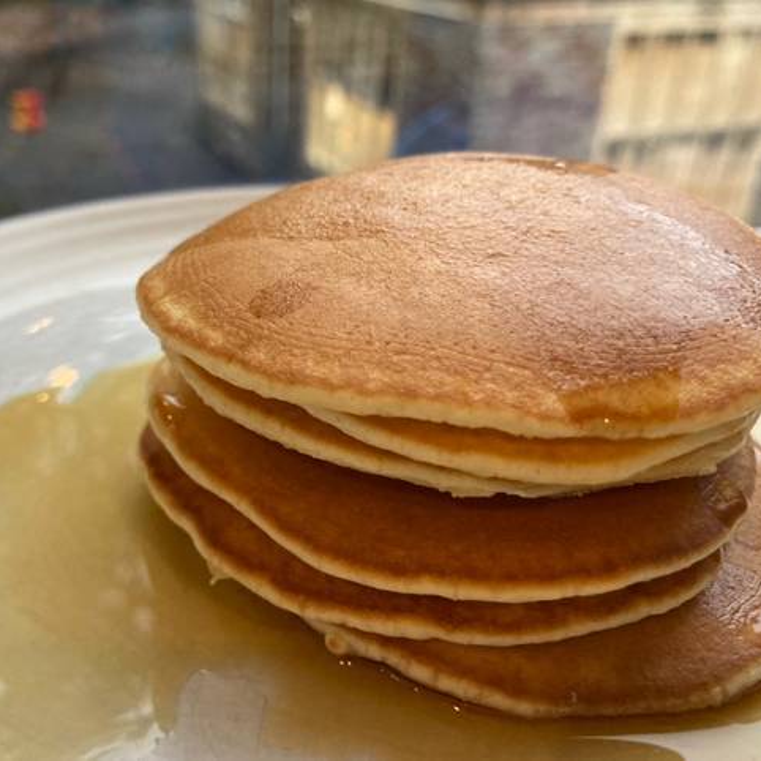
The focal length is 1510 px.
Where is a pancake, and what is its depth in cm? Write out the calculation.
Pixel: (442, 523)
Opposite edges: (158, 438), (712, 551)
Span in pixels = √((712 - 158)² + (551 - 438)²) = 565 px
Real span ≈ 9.3 cm
Depth = focal length × real span / span in pixels = 1510 × 9.3 / 565 = 24.9 cm
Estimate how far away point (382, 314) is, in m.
0.24
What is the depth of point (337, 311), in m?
0.24
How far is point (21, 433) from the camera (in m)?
0.30
